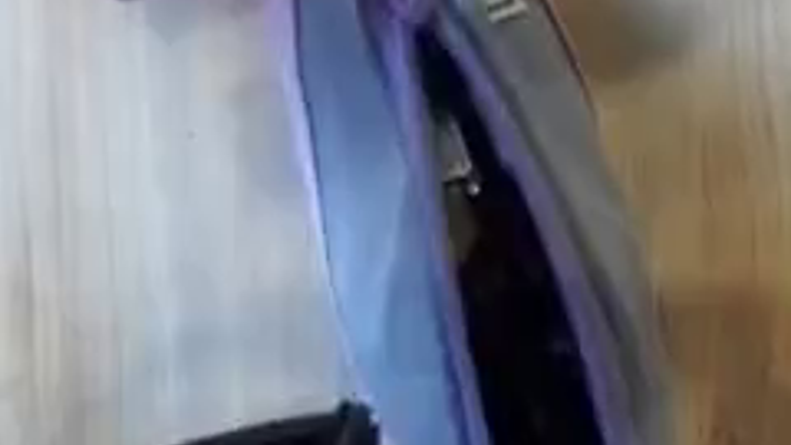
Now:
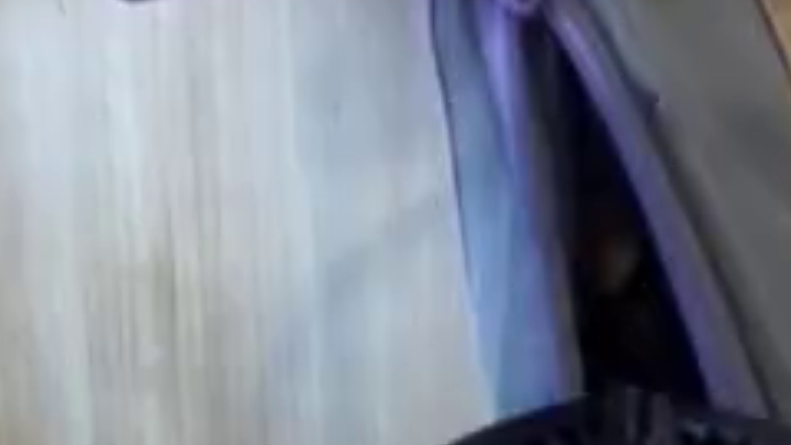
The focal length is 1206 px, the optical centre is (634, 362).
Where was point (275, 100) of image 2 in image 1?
[133, 130]
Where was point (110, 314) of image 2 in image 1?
out of view
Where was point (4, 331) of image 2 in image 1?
out of view
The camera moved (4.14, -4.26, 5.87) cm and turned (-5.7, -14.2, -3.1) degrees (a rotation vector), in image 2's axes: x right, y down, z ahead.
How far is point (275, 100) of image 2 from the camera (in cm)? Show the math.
Match in image 1: (133, 130)
Lens distortion: small
With the camera's turn undone = (133, 130) rotated by (5.7, 14.2, 3.1) degrees = (465, 4)
Parallax in x = 465 - 275 = 190 px
Pixels from centre = 465 - 634 = -169 px
Depth = (focal length × move right - pixels from centre × move ahead) / parallax = (1206 × 4.14 - (-169) × 5.87) / 190 = (4992.84 - (-992.03)) / 190 = 5984.87 / 190 = 31.5 cm
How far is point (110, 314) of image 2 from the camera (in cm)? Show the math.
Match in image 1: out of view, so can't triangulate
Depth by eye ≈ 33.0 cm
